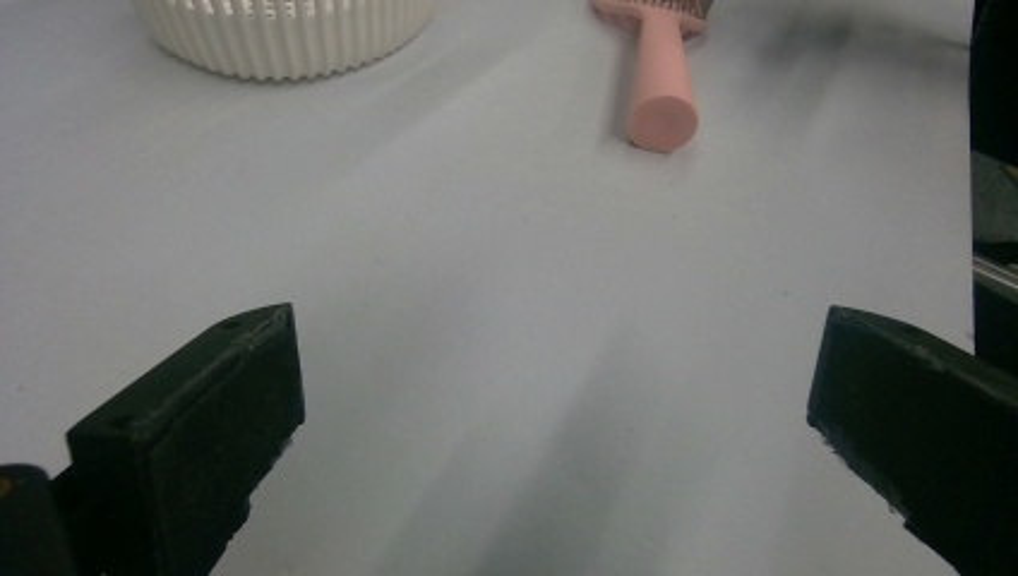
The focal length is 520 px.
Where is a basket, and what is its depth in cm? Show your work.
Position in the image: (248, 39)
Edges: (157, 40), (409, 40)
Size in pixels = 409 - 157 = 252 px
True size ~ 11.1 cm
Depth = focal length * true size / size in pixels = 520 * 11.1 / 252 = 22.9 cm
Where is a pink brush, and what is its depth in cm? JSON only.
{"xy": [663, 106], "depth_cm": 22.9}
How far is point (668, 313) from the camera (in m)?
0.190
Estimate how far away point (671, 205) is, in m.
0.226
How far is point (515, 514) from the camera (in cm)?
14.2
